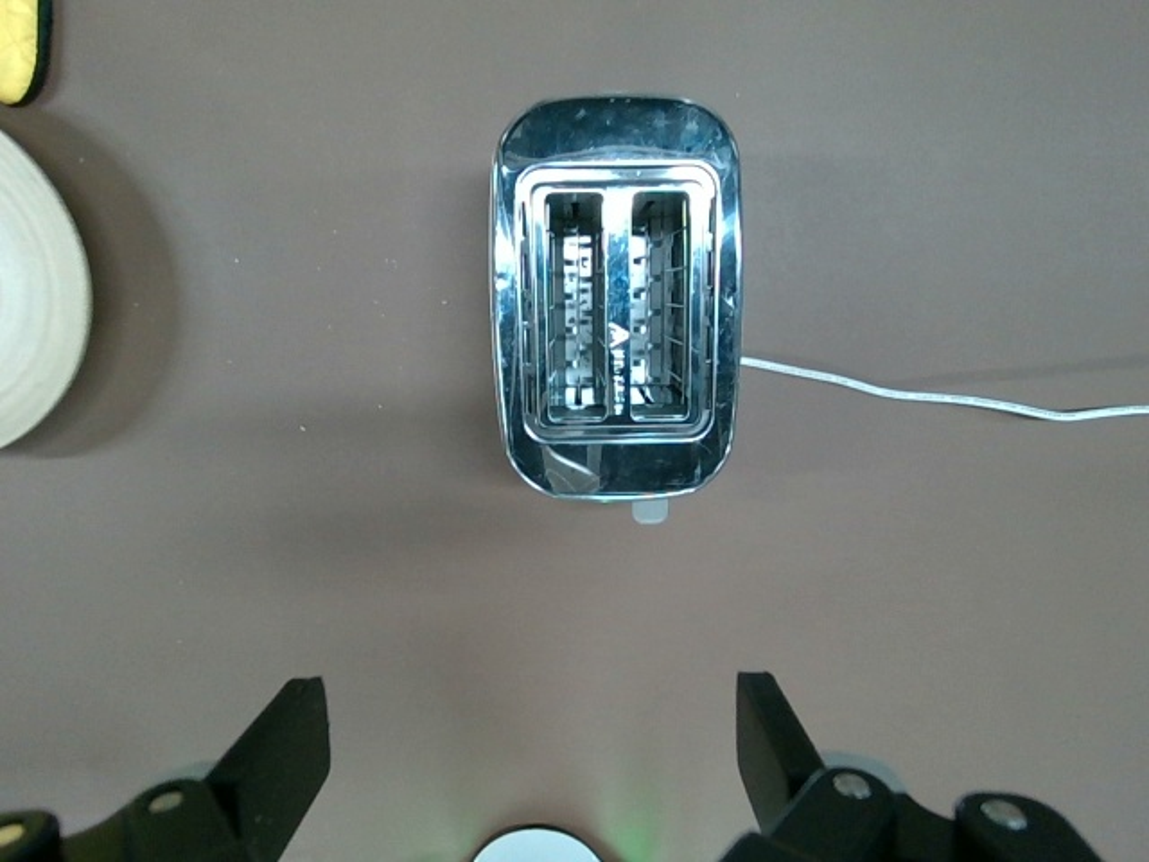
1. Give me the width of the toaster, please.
about 15.4 centimetres
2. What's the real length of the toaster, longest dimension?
about 24.5 centimetres
